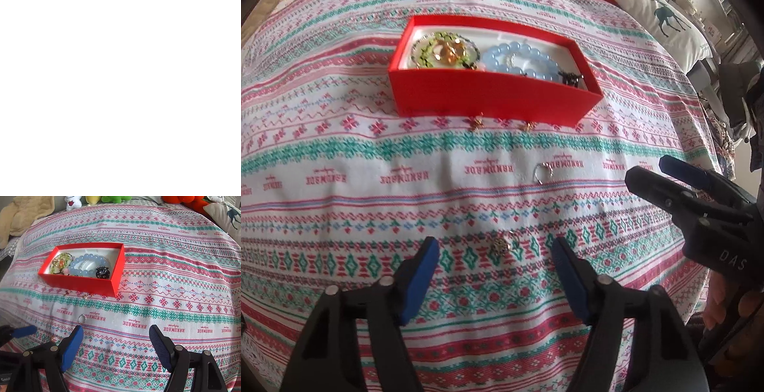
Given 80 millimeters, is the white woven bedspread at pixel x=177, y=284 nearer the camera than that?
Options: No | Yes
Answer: No
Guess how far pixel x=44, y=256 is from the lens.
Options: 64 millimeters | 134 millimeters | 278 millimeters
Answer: 278 millimeters
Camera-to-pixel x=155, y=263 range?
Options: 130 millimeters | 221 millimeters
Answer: 221 millimeters
